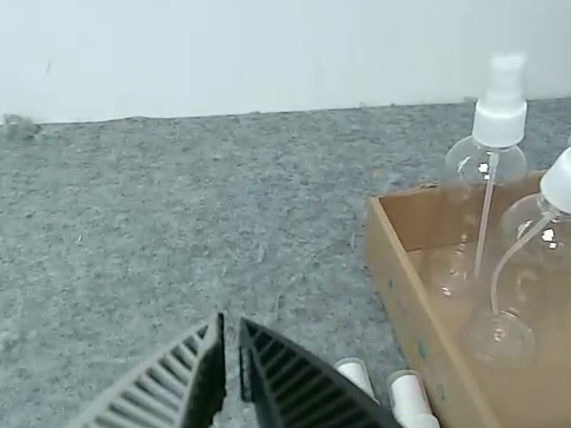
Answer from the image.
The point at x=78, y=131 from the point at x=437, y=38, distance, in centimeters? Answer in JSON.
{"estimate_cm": 33.0}
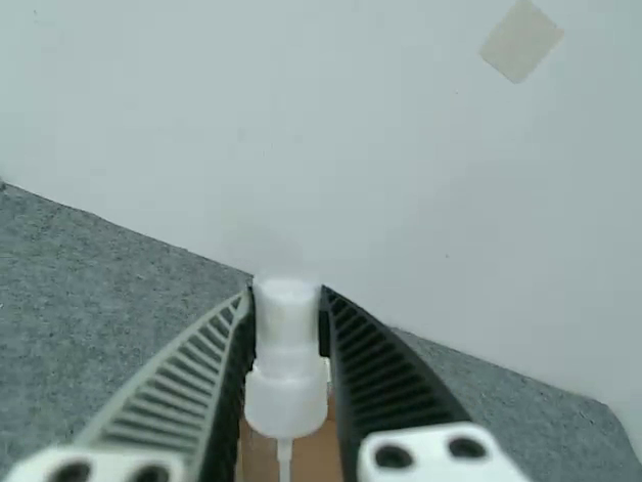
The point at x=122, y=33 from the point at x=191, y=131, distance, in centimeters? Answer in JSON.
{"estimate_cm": 12.3}
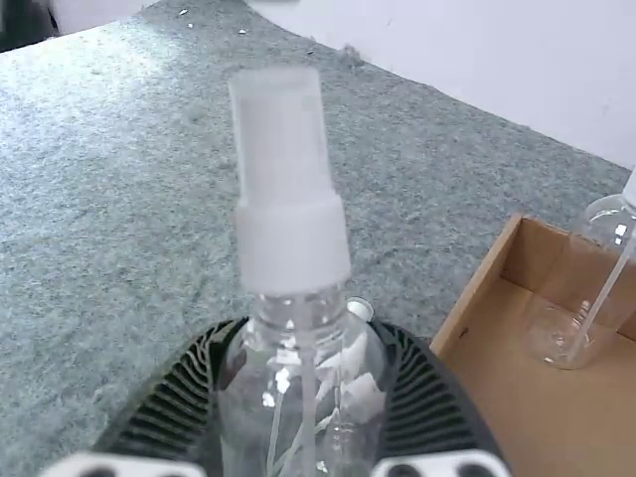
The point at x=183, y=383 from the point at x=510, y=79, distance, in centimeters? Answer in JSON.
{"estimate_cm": 52.2}
